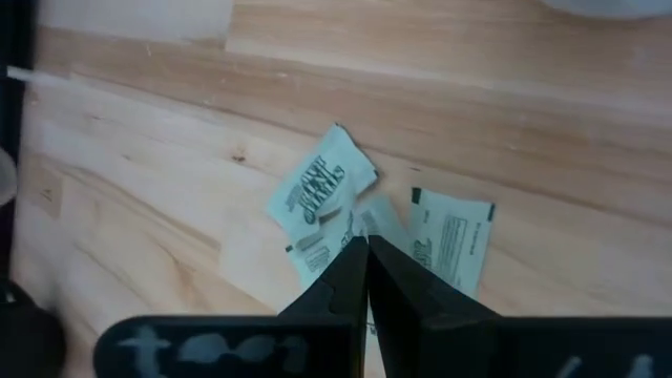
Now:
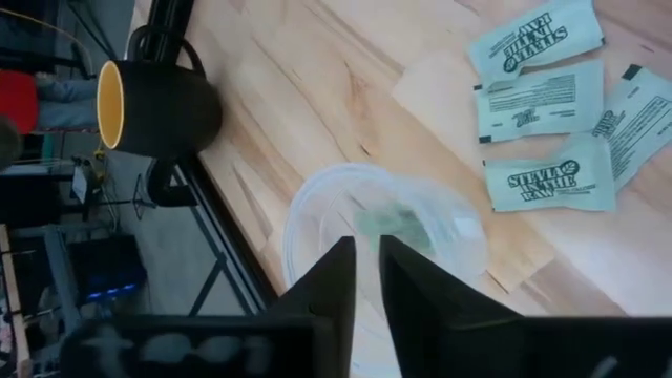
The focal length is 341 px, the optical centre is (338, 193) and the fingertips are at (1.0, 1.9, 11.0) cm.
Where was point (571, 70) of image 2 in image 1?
[364, 208]
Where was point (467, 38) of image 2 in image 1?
[262, 197]
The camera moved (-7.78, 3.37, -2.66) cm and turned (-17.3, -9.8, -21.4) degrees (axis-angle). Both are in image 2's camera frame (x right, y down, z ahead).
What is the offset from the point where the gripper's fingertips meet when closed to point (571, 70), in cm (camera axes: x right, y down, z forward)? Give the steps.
Match in image 1: (364, 208)
Lens distortion: small
With the camera's turn undone = (364, 208) rotated by (17.3, 9.8, 21.4) degrees = (437, 125)
Disparity in x = 437 - 571 = -134 px
Pixels from centre = 437 - 338 = 99 px
Depth = (focal length * move right - pixels from centre * move ahead) / disparity = (341 * (-7.78) - 99 * (-2.66)) / (-134) = (-2652.98 - (-263.34)) / (-134) = -2389.64 / (-134) = 17.8 cm
Right of the camera: about 12.3 cm
Down from the camera: about -6.5 cm
Offset = (right, down, depth) - fingertips = (12.3, -6.5, 17.8) - (1.0, 1.9, 11.0) = (11.3, -8.4, 6.8) cm
Is that point where the fingertips would close? no
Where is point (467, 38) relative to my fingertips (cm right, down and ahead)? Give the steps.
Match in image 1: (262, 197)
Lens distortion: small
With the camera's turn undone = (262, 197) rotated by (17.3, 9.8, 21.4) degrees = (342, 76)
Disparity in x = 342 - 467 = -125 px
Pixels from centre = 342 - 338 = 4 px
Depth = (focal length * move right - pixels from centre * move ahead) / disparity = (341 * (-7.78) - 4 * (-2.66)) / (-125) = (-2652.98 - (-10.64)) / (-125) = -2642.34 / (-125) = 21.1 cm
Right of the camera: about 8.1 cm
Down from the camera: about -9.7 cm
Offset = (right, down, depth) - fingertips = (8.1, -9.7, 21.1) - (1.0, 1.9, 11.0) = (7.1, -11.6, 10.1) cm
Is that point where the fingertips would close? no
